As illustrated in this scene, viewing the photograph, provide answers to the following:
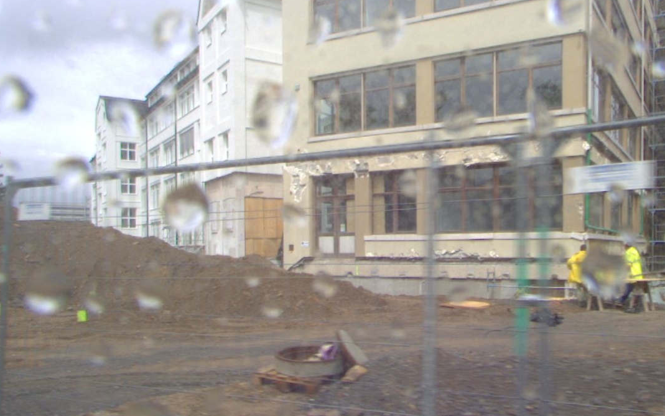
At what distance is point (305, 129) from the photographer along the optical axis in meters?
27.8

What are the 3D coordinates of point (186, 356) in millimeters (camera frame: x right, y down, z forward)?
(-2194, 2169, 9363)

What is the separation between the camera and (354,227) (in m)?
26.6

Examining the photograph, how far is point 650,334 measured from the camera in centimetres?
1120

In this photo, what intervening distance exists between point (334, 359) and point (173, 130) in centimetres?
6303

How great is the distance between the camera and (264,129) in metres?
40.2

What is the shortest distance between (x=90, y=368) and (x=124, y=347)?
2162 millimetres

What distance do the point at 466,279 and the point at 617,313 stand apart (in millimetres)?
8969

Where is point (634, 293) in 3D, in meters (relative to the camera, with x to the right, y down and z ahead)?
(7.62, 2.05, 14.70)

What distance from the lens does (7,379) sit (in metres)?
8.03

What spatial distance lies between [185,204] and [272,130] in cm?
2527

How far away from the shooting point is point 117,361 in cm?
896

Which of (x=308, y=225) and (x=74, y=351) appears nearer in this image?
(x=74, y=351)

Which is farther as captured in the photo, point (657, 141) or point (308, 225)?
point (657, 141)

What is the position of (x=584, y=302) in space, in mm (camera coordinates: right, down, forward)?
(6928, 2498, 16157)

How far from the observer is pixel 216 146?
42791 mm

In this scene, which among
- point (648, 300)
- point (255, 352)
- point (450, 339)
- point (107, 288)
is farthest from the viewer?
point (107, 288)

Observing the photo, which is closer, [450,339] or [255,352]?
[255,352]

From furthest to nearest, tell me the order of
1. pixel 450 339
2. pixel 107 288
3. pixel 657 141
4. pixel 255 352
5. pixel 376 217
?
pixel 657 141 > pixel 376 217 > pixel 107 288 > pixel 450 339 > pixel 255 352

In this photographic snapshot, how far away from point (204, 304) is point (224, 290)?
0.63 meters

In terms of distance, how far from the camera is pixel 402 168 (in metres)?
24.9

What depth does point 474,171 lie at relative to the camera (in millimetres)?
24123

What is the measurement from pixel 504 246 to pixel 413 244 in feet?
12.4
